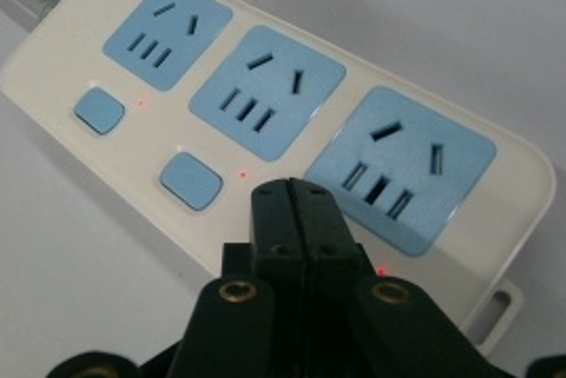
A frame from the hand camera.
### Going from the top of the image toward the bottom, which do you get to later: the blue switch button near (189,178) or the power strip?
the blue switch button

### Suppose a haze effect is added that grows stronger toward the bottom of the picture; which of the power strip or the blue switch button near (189,178) looks hazier?
the blue switch button

